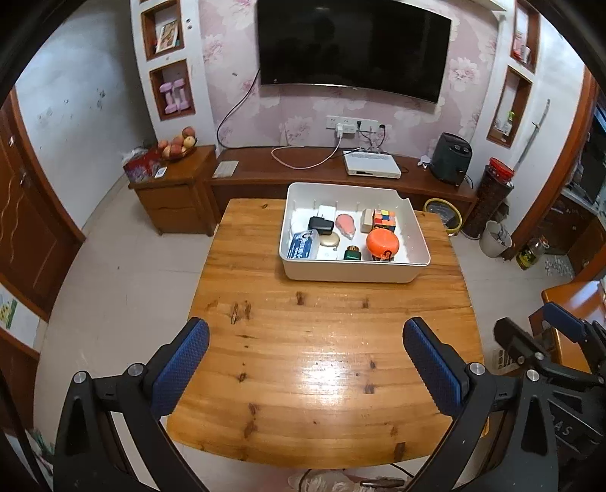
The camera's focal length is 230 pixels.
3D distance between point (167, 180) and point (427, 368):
52.8 in.
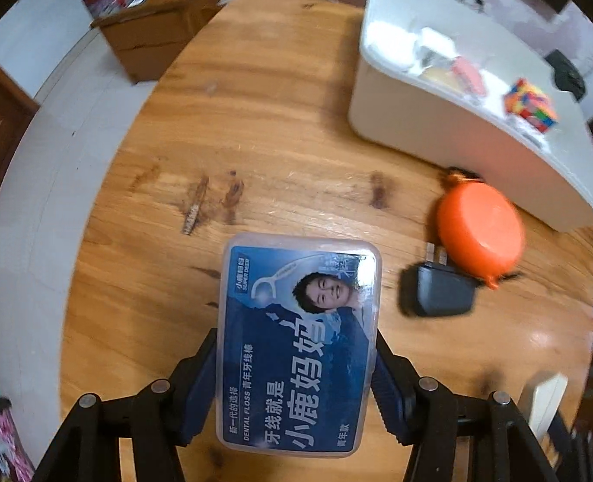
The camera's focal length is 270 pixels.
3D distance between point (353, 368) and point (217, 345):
1.9 in.
